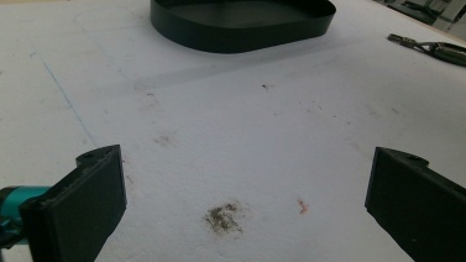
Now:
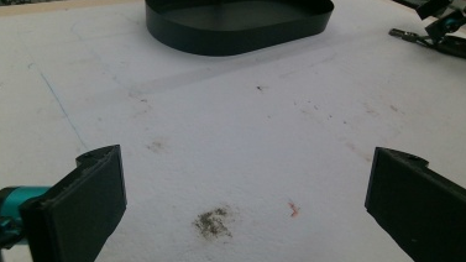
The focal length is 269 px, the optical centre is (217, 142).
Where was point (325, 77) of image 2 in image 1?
[328, 78]
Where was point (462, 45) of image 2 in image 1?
[457, 52]
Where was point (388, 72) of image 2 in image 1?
[389, 75]
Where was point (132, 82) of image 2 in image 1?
[138, 75]
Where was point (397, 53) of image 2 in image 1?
[396, 58]
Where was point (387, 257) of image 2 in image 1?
[395, 255]
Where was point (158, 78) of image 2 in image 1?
[164, 73]
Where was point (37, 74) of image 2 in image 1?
[40, 64]
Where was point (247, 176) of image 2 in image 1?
[256, 172]
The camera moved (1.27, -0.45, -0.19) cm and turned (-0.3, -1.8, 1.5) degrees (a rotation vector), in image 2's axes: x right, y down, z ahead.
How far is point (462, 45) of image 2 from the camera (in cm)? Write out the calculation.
In image 1: (457, 52)
Lens distortion: small
Corrected for the turn = (457, 52) rotated by (0.3, 1.8, -1.5) degrees = (471, 41)
Disparity in x = 471 − 462 = 9 px, too small to triangulate
Estimated depth ≈ 40.8 cm
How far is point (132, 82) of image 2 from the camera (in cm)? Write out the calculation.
In image 1: (138, 75)
Lens distortion: small
Corrected for the turn = (138, 75) rotated by (0.3, 1.8, -1.5) degrees = (145, 76)
Disparity in x = 145 − 132 = 13 px
Pixels from centre = 145 − 217 = -72 px
Depth = (focal length × move right − pixels from centre × move ahead) ÷ disparity = (269 × 1.27 − (-72) × (-0.19)) ÷ 13 = (341.63 − 13.68) ÷ 13 = 327.95 ÷ 13 = 25.2 cm
